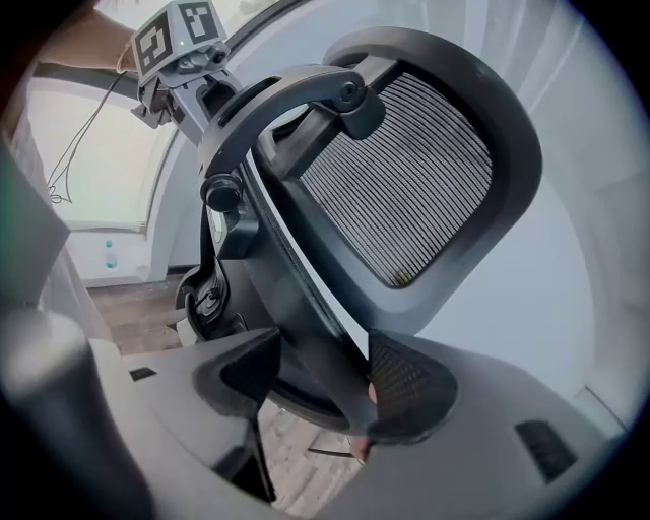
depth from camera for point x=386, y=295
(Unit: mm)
98 millimetres
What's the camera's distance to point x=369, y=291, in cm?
9.9 centimetres
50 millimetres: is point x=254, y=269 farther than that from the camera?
Yes
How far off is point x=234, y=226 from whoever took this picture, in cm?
9.2 centimetres
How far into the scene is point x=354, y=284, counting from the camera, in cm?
10.0 centimetres
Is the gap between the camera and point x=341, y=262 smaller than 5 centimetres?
No
